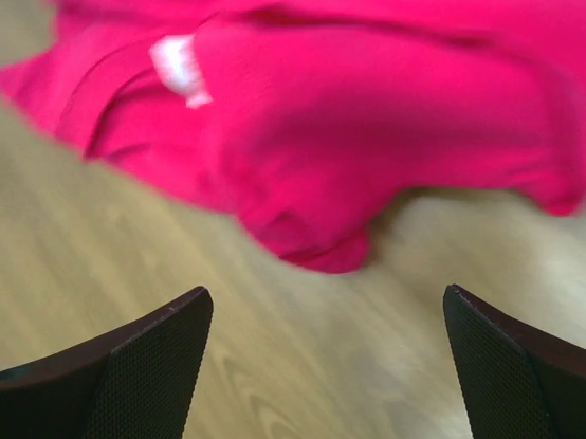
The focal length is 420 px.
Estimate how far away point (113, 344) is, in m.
0.093
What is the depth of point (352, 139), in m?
0.173
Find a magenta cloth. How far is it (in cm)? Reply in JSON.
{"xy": [355, 95], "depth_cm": 15.5}
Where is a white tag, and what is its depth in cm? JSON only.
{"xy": [172, 56], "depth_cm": 21.3}
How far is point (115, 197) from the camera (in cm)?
29.4
